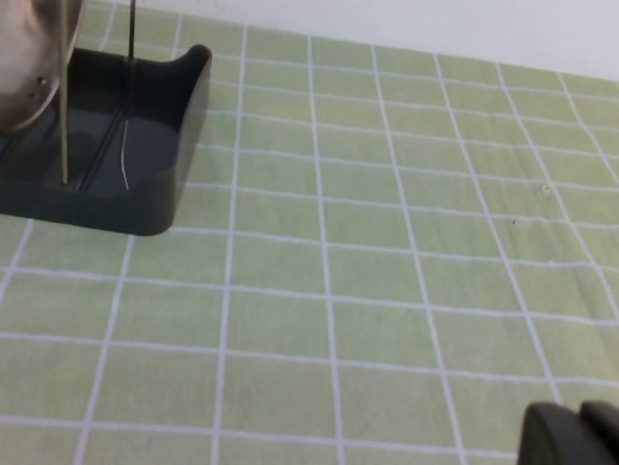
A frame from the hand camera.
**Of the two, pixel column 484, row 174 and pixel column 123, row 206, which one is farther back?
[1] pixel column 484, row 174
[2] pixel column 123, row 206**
1

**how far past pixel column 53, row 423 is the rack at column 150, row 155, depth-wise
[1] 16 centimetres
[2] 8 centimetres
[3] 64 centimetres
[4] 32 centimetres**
1

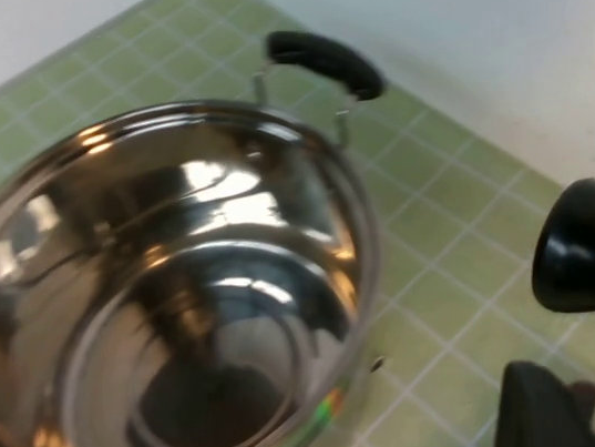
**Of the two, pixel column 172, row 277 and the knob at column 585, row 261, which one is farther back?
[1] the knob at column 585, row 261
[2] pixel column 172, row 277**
2

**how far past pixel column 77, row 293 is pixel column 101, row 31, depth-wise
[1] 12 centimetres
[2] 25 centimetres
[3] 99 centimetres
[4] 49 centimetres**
2

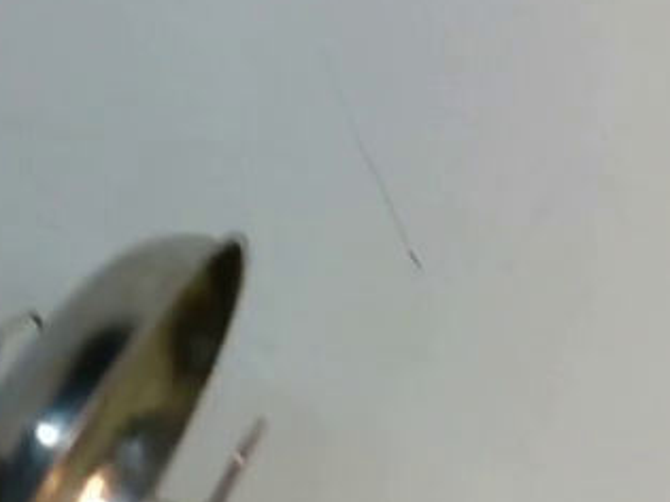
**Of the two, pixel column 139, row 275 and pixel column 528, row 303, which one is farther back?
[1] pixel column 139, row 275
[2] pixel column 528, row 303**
2

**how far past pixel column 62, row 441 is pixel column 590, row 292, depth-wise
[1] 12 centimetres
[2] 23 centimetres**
2

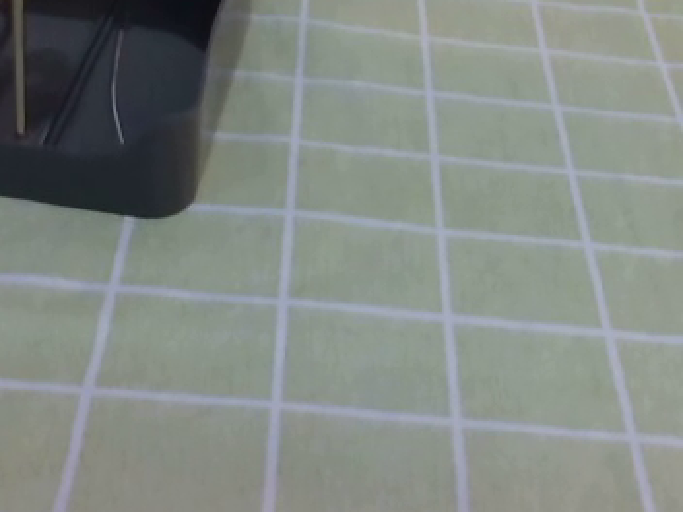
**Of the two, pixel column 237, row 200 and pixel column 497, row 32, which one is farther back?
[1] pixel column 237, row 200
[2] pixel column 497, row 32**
2

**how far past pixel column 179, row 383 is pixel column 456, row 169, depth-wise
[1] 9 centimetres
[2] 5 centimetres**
1

